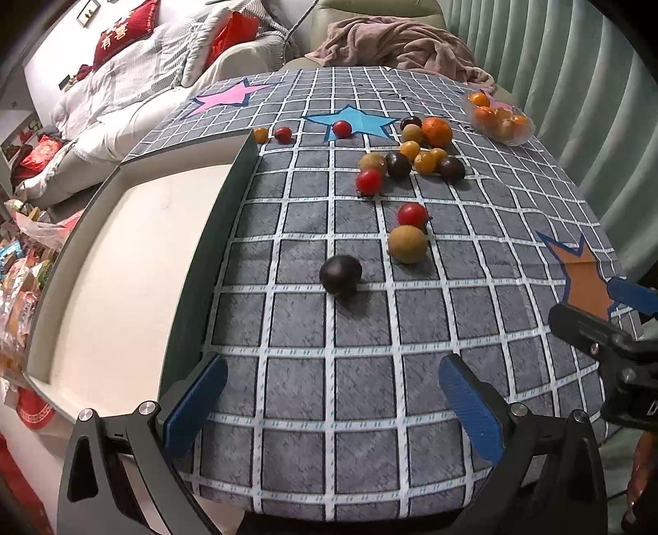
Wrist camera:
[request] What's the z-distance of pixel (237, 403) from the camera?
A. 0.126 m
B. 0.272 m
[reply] A. 0.126 m
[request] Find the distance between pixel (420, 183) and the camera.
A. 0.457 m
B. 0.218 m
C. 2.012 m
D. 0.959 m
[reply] B. 0.218 m
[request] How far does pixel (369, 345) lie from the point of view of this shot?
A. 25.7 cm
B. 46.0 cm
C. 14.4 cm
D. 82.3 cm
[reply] C. 14.4 cm
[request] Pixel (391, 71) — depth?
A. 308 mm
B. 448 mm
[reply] B. 448 mm
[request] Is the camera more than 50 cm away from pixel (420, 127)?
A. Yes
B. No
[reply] B. No
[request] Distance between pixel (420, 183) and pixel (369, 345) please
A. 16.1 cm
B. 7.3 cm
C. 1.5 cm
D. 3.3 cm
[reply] A. 16.1 cm
